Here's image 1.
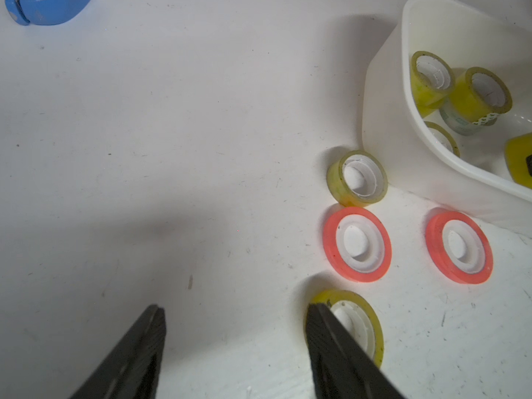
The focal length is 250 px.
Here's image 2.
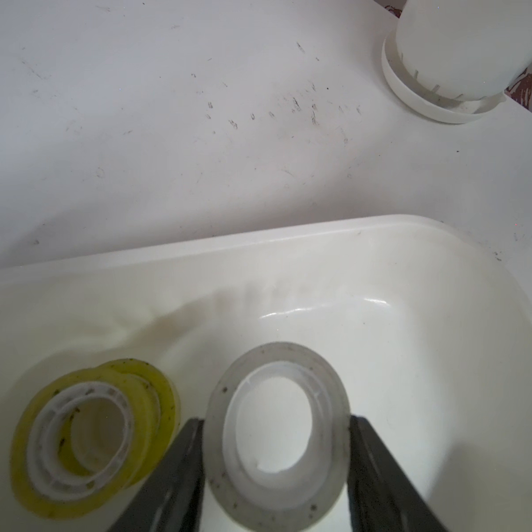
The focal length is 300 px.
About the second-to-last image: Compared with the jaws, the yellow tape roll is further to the right in the image.
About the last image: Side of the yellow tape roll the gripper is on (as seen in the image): right
